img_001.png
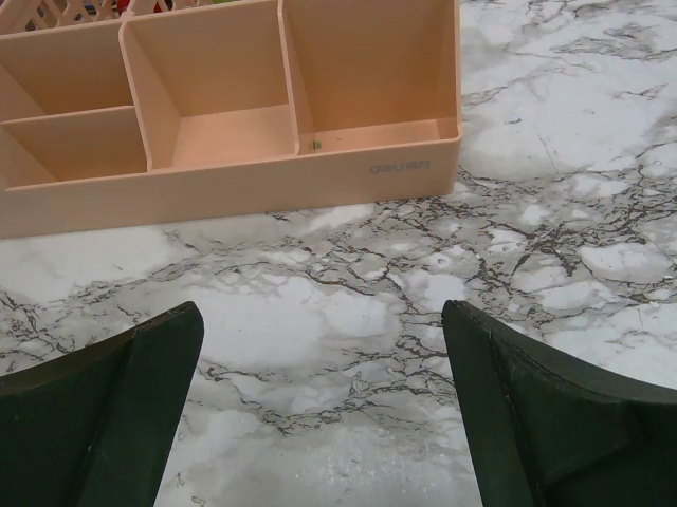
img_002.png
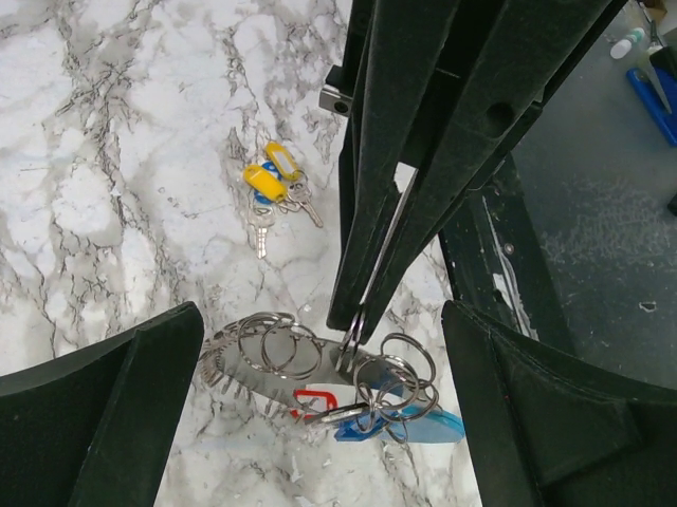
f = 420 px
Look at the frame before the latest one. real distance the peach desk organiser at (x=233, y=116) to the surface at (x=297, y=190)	0.069 m
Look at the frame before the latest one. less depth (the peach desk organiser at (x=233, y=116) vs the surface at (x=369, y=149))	The surface at (x=369, y=149)
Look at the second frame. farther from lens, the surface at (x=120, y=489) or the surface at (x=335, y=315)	The surface at (x=335, y=315)
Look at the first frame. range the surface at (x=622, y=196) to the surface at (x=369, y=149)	0.140 m
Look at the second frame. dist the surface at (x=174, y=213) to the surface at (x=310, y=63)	0.252 m
